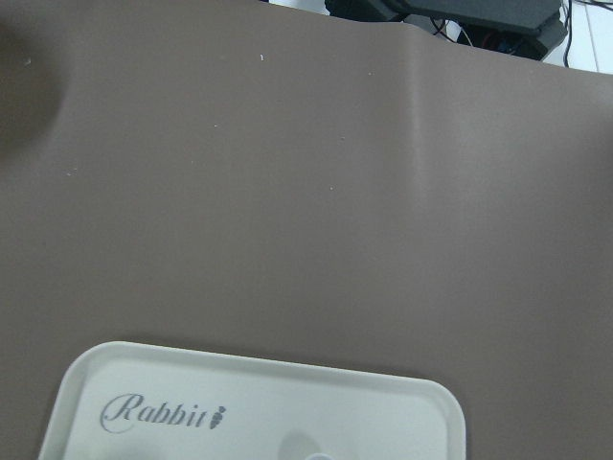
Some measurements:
Question: How far away from the viewer does the surface at (240, 52) sit, in centimetres? Just the number.
Answer: 45.4

Question: Looking at this photo, what's the depth of the surface at (346, 440), in centimetres? Just the number.
Answer: 34.5

Question: What distance is there between the surface at (322, 124) and the surface at (146, 382), in centimetres? Just the number.
Answer: 28.0

